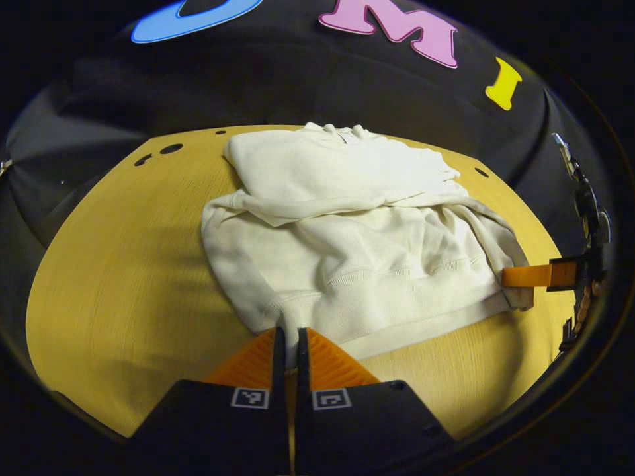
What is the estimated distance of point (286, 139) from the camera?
274mm

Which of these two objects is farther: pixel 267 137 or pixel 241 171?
pixel 267 137

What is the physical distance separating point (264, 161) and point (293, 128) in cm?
26.3

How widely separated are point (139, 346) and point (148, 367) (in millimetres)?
23

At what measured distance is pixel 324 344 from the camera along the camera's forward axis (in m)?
0.108

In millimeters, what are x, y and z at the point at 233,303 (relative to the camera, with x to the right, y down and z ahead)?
(-63, 56, 144)

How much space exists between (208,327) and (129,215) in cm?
21.7

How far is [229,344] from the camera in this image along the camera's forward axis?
0.413ft

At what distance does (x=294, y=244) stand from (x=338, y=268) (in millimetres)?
51

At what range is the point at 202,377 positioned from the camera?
0.103 metres

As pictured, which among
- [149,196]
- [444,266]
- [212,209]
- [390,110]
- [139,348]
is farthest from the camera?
[390,110]

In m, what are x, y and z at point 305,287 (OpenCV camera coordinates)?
(-0.008, 0.042, 0.155)

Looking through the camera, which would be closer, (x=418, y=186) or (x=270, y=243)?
(x=270, y=243)

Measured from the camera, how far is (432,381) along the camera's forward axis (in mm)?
114

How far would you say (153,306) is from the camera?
0.132 meters

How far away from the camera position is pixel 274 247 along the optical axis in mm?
181

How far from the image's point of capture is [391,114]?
431mm

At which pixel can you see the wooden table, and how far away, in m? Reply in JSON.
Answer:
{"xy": [116, 278], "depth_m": 0.139}

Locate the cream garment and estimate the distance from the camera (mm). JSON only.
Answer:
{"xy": [360, 244], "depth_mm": 171}
